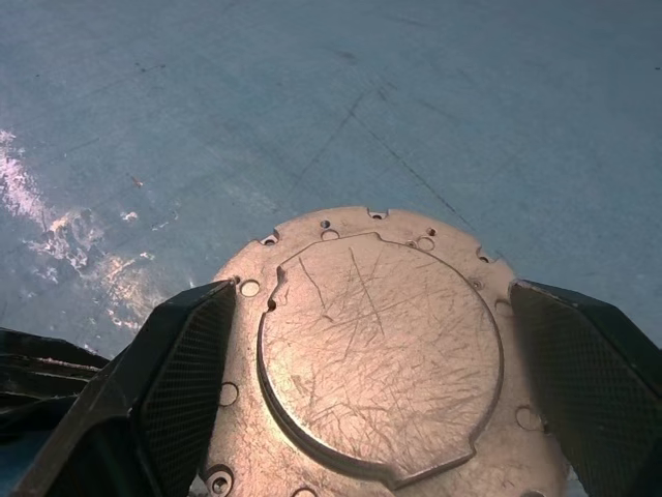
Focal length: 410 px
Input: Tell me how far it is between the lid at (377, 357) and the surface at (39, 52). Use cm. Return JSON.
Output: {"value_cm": 26.6}
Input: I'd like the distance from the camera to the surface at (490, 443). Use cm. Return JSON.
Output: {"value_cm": 8.0}
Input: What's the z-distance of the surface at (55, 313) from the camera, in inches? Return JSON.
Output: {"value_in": 5.6}
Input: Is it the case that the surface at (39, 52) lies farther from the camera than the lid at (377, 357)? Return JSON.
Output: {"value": true}
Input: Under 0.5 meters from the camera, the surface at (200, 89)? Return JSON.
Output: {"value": true}
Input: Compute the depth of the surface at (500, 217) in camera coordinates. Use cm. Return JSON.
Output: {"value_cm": 18.2}
